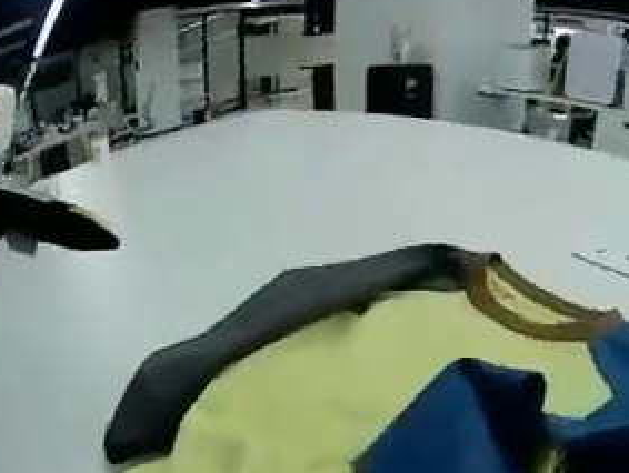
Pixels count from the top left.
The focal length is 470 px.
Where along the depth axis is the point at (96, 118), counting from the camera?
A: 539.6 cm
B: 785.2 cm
A

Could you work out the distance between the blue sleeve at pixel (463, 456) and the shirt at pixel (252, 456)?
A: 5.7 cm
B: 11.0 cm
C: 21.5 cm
B

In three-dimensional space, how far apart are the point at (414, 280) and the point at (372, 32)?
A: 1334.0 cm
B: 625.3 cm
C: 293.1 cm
C

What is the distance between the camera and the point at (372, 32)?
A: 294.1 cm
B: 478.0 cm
A

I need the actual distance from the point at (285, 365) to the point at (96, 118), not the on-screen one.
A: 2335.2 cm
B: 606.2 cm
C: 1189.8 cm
B

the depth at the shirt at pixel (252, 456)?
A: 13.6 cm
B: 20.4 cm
B

